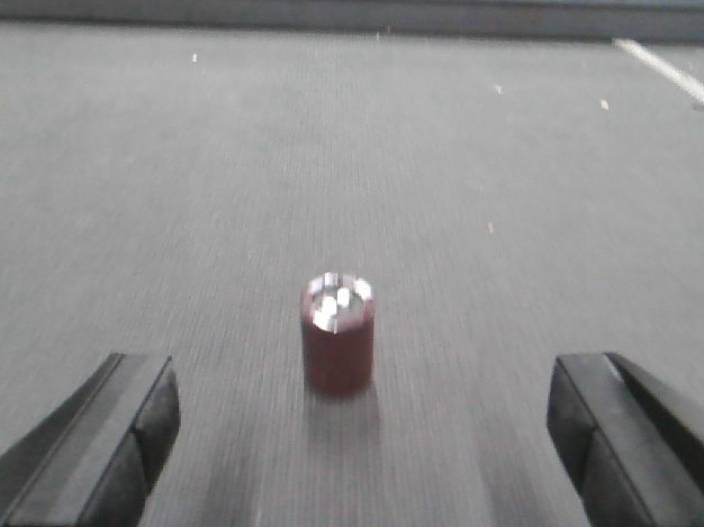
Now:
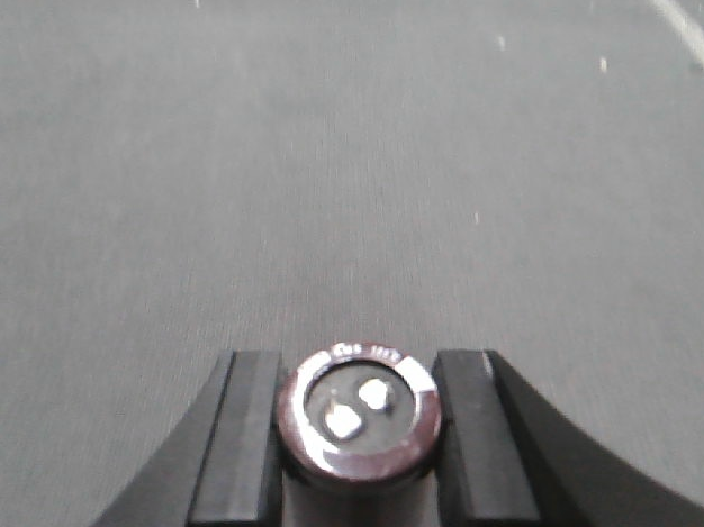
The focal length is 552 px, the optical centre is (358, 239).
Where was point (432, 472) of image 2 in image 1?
on the gripper
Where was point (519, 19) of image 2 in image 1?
[512, 72]
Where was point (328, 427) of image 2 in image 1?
moved
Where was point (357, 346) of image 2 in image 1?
moved
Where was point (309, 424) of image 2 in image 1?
moved
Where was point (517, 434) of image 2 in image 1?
on the gripper
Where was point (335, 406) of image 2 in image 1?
moved
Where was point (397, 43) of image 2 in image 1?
[392, 89]
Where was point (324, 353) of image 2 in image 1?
moved
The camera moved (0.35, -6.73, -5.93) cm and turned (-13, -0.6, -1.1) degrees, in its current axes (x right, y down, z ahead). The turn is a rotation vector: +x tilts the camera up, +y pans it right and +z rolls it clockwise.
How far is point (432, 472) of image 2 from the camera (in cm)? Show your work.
Match in image 1: it moves with the camera, so can't triangulate
Depth ≈ 9.2 cm
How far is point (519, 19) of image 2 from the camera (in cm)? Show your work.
Match in image 1: (512, 72)
Lens distortion: small
Without the rotation = (512, 72) rotated by (13, 0.6, 1.1) degrees = (539, -75)
Disparity in y = -75 - 19 = -94 px
Pixels from centre = -75 - 239 = -314 px
Depth = (focal length * move down - pixels from centre * move ahead) / disparity = (552 * (-6.73) - (-314) * (-5.93)) / (-94) = (-3714.96 - 1862.02) / (-94) = -5576.98 / (-94) = 59.3 cm
